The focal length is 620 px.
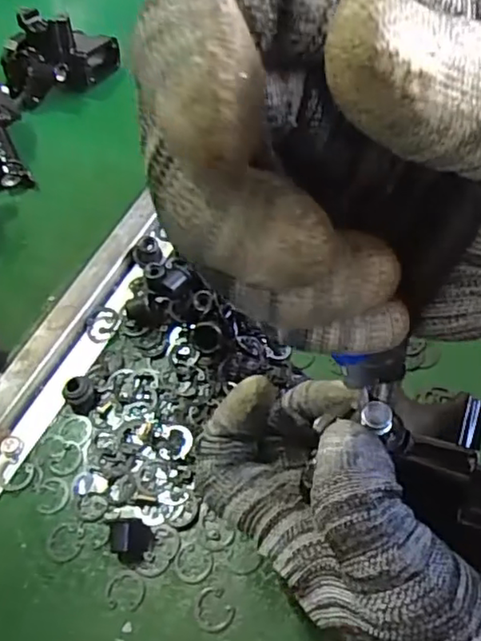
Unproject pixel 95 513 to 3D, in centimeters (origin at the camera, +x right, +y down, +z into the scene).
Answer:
(-7.3, 9.8, 32.4)

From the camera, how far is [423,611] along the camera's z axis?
0.162 metres

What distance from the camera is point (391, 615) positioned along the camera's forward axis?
166mm

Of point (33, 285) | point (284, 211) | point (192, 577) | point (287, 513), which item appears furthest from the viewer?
point (33, 285)

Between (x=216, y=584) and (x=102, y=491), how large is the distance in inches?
2.97

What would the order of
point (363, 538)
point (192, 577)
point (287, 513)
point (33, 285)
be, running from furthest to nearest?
point (33, 285), point (192, 577), point (287, 513), point (363, 538)

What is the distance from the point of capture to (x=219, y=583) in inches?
11.95

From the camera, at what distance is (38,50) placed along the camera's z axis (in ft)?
1.466

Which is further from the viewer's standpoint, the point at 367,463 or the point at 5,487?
the point at 5,487

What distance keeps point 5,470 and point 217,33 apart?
0.994 feet

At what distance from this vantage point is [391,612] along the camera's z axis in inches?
6.51

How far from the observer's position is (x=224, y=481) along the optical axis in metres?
0.226

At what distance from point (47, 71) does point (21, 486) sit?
0.291 metres

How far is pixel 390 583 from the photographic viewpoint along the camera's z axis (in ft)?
0.540

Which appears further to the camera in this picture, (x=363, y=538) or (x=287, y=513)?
(x=287, y=513)

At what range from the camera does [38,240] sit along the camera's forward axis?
1.412ft

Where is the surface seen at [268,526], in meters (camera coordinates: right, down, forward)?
(0.009, 0.069, 0.209)

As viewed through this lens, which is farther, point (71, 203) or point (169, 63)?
point (71, 203)

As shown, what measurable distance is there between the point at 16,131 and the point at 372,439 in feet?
1.255

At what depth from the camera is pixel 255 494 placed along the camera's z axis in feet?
0.718

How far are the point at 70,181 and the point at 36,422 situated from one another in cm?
18.2

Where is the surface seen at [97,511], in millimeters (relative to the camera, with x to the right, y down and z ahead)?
(-73, 97, 325)

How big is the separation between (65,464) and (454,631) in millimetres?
232
